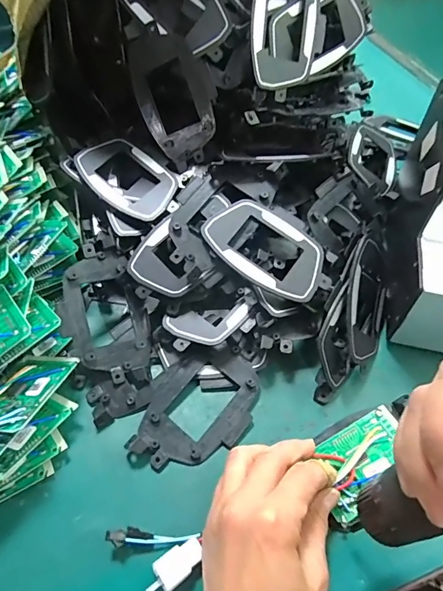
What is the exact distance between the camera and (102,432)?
30.9cm

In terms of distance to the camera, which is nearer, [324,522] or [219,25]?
[324,522]

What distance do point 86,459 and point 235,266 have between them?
18.3 centimetres

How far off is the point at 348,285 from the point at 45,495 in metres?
0.269

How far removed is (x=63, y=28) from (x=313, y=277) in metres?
0.306

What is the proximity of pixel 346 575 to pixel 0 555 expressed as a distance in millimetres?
221

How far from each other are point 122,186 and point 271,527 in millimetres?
298

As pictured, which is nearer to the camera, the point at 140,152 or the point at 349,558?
the point at 349,558

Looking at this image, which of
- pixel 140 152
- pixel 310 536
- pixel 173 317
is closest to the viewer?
pixel 310 536

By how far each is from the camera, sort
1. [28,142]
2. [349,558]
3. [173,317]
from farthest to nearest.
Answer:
[28,142] → [173,317] → [349,558]

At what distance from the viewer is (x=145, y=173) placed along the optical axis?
37.4 centimetres

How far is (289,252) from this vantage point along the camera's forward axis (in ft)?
1.164

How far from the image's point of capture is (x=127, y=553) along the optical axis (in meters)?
0.263

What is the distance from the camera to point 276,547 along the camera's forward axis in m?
0.210

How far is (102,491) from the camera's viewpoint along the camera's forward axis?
284 millimetres

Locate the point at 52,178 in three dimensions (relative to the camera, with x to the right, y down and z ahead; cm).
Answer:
(-17.9, -12.4, 43.0)

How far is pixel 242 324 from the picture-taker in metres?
0.329

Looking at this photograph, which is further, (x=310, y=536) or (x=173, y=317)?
(x=173, y=317)

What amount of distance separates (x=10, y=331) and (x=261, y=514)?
19.7 centimetres

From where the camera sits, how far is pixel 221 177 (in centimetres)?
35.4

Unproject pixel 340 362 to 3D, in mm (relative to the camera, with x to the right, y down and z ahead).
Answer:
(94, 53, 319)

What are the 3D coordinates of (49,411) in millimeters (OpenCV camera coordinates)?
(-128, 86, 301)

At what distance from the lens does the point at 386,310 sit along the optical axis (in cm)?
35.5
